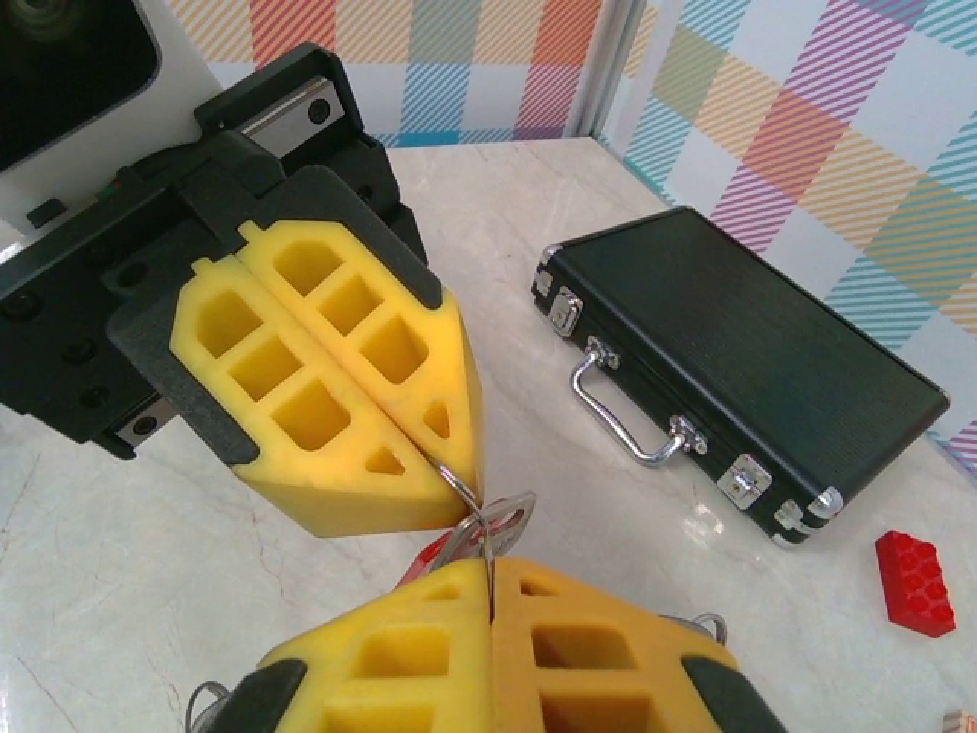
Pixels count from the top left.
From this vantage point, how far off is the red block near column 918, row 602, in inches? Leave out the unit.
15.6

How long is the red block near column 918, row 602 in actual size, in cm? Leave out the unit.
6.4

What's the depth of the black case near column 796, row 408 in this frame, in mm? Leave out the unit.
433

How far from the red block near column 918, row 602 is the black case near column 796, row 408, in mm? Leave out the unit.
146

